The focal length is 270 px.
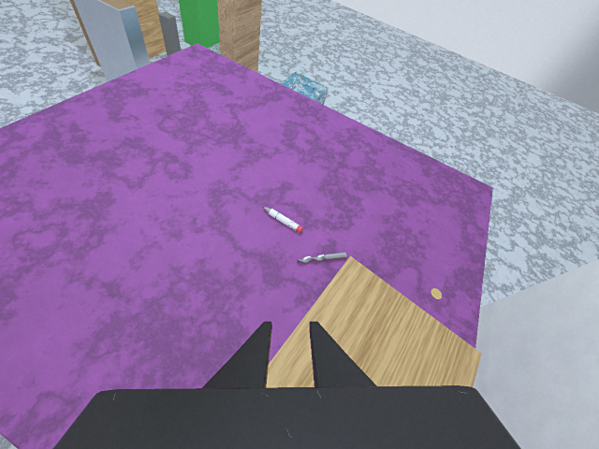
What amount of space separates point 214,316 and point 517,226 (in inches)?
86.68

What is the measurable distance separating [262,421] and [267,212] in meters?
0.484

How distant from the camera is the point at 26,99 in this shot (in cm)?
168.8

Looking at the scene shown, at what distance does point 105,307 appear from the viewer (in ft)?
1.318

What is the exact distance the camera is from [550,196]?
7.015ft

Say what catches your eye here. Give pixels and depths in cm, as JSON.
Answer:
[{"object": "marker", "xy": [284, 220], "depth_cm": 53.5}, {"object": "coin", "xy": [436, 294], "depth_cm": 51.7}]

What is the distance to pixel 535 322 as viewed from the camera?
83.1cm

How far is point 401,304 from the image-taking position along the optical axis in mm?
493

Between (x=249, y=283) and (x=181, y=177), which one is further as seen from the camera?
(x=181, y=177)

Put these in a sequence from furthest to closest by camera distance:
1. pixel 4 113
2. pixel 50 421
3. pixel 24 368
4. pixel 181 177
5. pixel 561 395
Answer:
pixel 4 113 > pixel 561 395 > pixel 181 177 > pixel 24 368 > pixel 50 421

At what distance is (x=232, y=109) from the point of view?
0.719m

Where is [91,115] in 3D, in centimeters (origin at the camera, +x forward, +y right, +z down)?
(61.3, -47.8, -25.0)

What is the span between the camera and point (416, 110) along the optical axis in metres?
2.506

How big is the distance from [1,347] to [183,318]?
0.735 feet

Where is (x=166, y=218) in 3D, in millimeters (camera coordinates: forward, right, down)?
(503, -251, -11)

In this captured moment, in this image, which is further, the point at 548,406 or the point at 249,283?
the point at 548,406

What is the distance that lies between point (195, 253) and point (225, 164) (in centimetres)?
23.1

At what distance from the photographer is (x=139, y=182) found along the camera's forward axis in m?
0.536
